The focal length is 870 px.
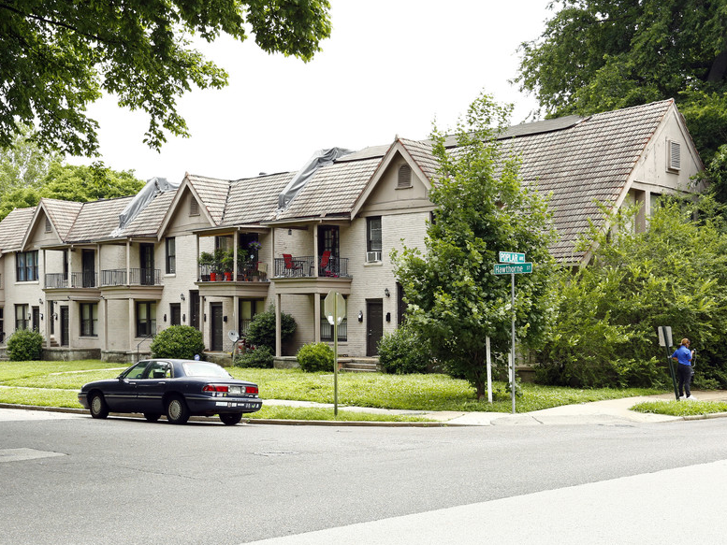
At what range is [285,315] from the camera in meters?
37.1

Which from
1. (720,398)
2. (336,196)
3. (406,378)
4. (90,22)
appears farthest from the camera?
(336,196)

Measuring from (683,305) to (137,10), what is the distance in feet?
55.5

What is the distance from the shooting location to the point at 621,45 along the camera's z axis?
39.4 meters

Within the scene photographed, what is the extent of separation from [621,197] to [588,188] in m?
1.20

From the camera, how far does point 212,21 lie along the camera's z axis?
16.2m

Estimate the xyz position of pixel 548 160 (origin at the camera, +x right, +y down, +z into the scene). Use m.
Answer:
(7.01, -4.26, 33.15)

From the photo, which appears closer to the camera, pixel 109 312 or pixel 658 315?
pixel 658 315

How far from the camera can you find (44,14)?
1610cm

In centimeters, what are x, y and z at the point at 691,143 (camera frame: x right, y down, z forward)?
(1250, -492, 3350)

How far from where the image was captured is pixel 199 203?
40.8m

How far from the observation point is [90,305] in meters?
47.7

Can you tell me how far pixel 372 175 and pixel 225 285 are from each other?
8274 mm

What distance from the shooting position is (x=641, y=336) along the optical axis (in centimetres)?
2490

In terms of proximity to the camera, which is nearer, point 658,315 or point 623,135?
point 658,315

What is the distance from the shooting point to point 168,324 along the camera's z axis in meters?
43.1

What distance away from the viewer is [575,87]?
139ft

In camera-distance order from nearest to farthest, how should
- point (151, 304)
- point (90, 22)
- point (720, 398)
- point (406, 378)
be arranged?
point (90, 22) → point (720, 398) → point (406, 378) → point (151, 304)

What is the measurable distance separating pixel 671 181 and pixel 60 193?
5460 cm

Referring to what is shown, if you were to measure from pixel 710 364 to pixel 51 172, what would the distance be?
213ft

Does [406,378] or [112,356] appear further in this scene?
[112,356]

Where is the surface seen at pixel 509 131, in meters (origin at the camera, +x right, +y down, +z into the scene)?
(6.36, -6.17, 38.09)

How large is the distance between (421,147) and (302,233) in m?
6.99
